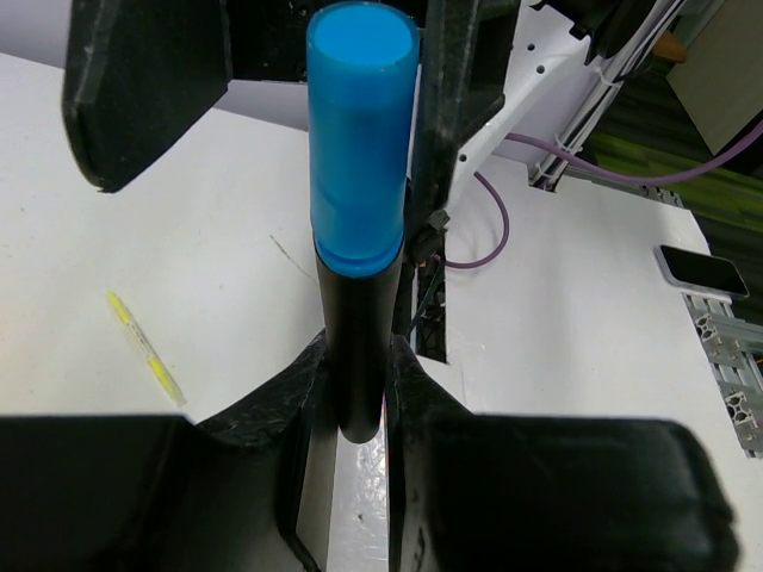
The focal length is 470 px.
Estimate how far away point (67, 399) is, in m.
0.40
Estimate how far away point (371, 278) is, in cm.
8.4
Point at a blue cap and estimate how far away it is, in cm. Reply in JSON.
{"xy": [361, 44], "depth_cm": 5.9}
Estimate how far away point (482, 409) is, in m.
0.50
